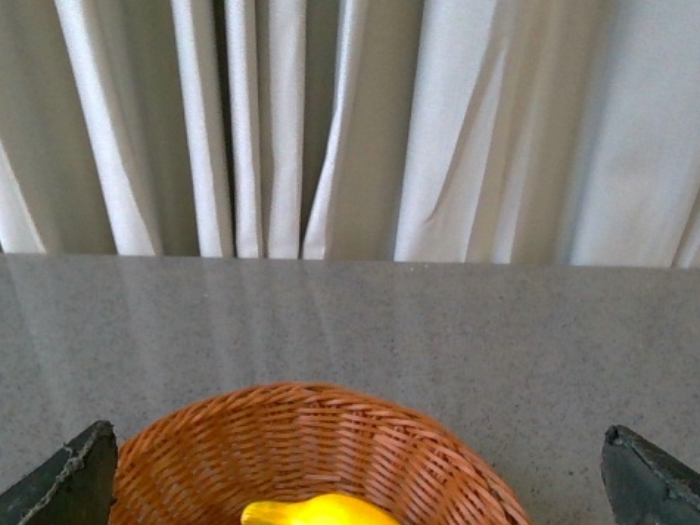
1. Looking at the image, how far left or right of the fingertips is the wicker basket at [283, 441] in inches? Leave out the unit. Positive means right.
-1.0
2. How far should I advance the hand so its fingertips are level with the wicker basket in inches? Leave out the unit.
7.8
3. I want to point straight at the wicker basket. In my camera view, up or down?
down
